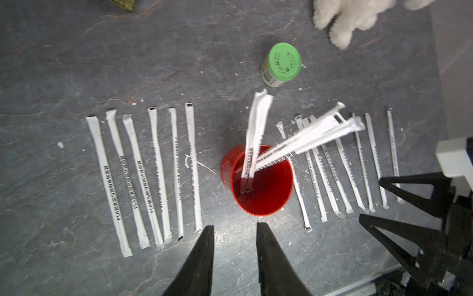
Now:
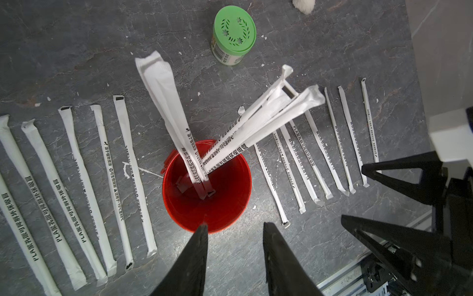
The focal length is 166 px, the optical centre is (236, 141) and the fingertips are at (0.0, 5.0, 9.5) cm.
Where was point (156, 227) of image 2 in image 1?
[203, 210]
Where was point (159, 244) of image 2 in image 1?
[204, 225]
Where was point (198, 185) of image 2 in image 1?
[244, 180]
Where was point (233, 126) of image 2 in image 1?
[290, 137]
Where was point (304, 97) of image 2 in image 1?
[349, 123]
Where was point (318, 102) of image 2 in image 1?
[359, 128]
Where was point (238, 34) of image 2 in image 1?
[286, 64]
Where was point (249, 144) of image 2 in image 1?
[298, 153]
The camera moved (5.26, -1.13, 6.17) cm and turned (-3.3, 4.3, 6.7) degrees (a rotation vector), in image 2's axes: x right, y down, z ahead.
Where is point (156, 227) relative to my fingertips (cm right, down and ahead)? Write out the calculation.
In image 1: (203, 210)
Lens distortion: small
With the camera's turn undone = (203, 210) rotated by (3.3, -4.3, -6.7) degrees = (199, 204)
Shift in x = 199 - 156 = 43 px
Pixels from centre = 199 - 236 = -37 px
Depth = (focal length × move right - pixels from centre × move ahead) / shift = (166 × 5.26 - (-37) × 6.17) / 43 = (873.16 - (-228.29)) / 43 = 1101.45 / 43 = 25.6 cm
Right of the camera ≈ -12.3 cm
Down from the camera ≈ 12.3 cm
From the fingertips = (right, down, depth) - fingertips = (-12.3, 12.3, 25.6) - (0.0, 5.0, 9.5) = (-12.3, 7.3, 16.1) cm
If I closed now, would that point be between the fingertips? no
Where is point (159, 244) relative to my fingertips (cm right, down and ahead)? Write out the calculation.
In image 1: (204, 225)
Lens distortion: small
With the camera's turn undone = (204, 225) rotated by (3.3, -4.3, -6.7) degrees = (201, 218)
Shift in x = 201 - 159 = 42 px
Pixels from centre = 201 - 236 = -35 px
Depth = (focal length × move right - pixels from centre × move ahead) / shift = (166 × 5.26 - (-35) × 6.17) / 42 = (873.16 - (-215.95)) / 42 = 1089.11 / 42 = 25.9 cm
Right of the camera ≈ -12.0 cm
Down from the camera ≈ 14.9 cm
From the fingertips = (right, down, depth) - fingertips = (-12.0, 14.9, 25.9) - (0.0, 5.0, 9.5) = (-12.0, 9.9, 16.4) cm
If I closed now, would that point be between the fingertips? no
